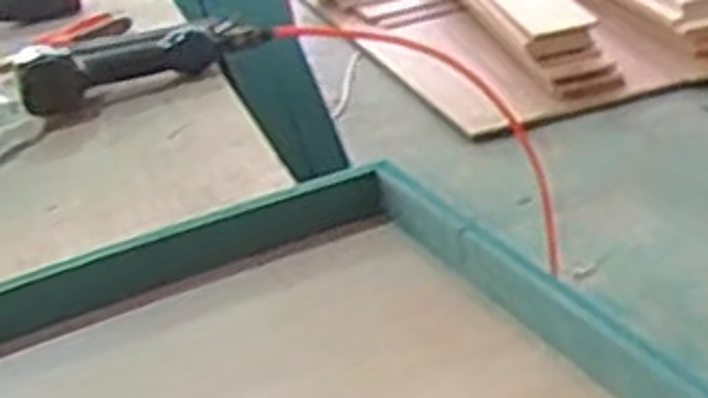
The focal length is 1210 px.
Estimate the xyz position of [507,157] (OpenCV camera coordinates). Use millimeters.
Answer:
(356, -96, 2800)

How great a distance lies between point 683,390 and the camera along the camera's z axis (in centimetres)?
54.1

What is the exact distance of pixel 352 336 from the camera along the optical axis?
2.208 ft

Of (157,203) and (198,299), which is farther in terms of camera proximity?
(157,203)

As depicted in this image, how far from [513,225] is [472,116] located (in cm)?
39.3

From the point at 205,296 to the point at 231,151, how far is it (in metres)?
0.28

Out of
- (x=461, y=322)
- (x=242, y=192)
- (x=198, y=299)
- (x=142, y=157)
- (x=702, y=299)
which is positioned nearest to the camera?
(x=461, y=322)

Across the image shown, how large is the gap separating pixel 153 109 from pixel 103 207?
199 millimetres

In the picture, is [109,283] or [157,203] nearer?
[109,283]

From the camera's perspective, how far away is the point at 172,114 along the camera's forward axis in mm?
1109

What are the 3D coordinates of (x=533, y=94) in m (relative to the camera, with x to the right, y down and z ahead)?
(0.438, -0.255, 2.943)

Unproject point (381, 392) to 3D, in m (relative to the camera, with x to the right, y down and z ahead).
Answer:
(0.014, 0.099, 0.619)

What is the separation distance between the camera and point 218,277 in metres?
0.77

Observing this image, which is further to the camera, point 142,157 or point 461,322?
point 142,157

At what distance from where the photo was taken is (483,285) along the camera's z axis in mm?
689

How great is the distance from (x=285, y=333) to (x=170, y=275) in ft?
0.38

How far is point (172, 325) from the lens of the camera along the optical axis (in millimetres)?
721

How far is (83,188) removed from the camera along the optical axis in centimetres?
99.5

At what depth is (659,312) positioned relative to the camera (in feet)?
6.95

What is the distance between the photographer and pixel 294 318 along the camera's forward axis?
2.287 ft

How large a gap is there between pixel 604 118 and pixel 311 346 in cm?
230.4

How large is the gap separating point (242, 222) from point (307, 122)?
1.551 feet

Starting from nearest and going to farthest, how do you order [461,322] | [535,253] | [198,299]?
[461,322]
[198,299]
[535,253]
